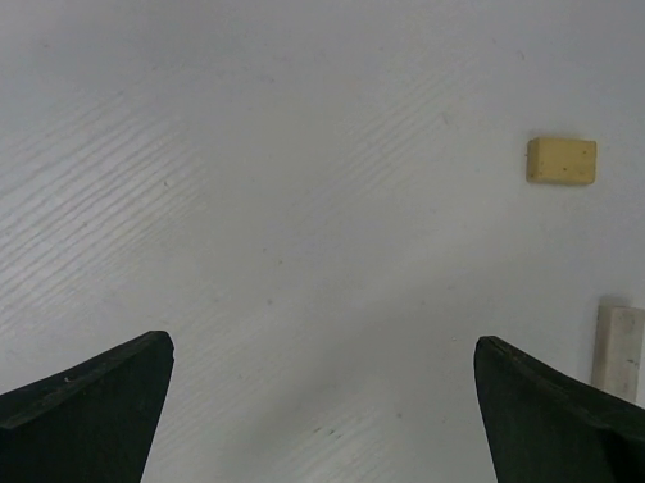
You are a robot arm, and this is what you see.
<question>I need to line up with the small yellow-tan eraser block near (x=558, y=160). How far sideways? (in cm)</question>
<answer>About 11.6 centimetres right.</answer>
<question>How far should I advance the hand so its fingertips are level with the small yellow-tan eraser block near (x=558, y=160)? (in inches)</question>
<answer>Around 5.1 inches to go.</answer>
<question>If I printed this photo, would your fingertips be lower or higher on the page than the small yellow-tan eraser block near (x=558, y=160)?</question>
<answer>The fingertips are lower in the photo.</answer>
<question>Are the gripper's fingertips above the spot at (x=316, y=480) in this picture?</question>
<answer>Yes.</answer>
